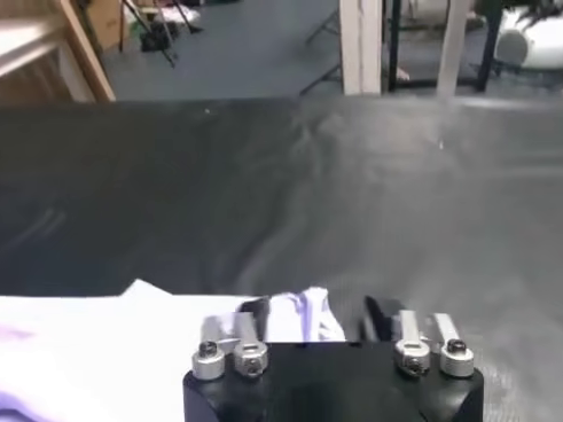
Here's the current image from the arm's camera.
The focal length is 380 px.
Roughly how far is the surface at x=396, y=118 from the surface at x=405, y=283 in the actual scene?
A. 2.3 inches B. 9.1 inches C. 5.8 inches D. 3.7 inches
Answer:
B
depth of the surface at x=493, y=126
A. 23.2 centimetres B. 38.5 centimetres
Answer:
B
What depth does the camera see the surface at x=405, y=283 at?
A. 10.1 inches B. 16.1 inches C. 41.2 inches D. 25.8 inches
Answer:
A
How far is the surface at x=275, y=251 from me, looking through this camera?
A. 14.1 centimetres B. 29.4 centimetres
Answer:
B
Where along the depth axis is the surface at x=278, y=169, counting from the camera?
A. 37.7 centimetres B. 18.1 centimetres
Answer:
A
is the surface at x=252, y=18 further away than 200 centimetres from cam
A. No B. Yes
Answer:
B
